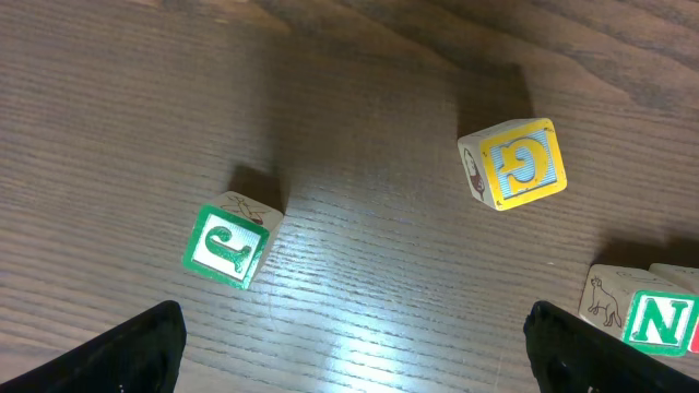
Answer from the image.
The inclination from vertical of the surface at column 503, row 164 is 89°.
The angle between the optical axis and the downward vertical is 10°.
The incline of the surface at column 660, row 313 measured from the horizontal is 0°.
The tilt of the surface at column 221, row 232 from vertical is 90°.
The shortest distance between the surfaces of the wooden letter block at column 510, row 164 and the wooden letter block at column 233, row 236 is 9 cm.
